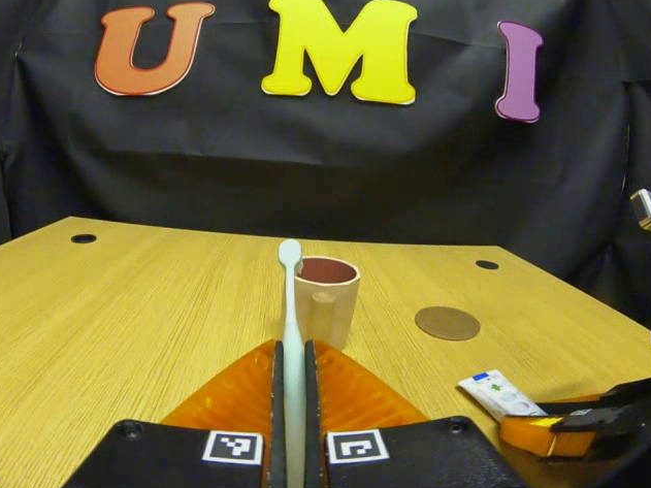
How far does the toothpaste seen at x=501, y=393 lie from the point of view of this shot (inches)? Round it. 10 inches
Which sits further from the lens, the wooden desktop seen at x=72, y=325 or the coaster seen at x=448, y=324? The coaster
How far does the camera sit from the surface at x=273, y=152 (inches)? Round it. 25 inches
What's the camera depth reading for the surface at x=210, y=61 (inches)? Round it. 23 inches
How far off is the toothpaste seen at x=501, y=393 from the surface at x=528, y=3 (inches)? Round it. 44 inches
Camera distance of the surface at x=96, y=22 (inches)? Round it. 19 inches
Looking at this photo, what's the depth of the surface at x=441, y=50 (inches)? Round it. 24 inches
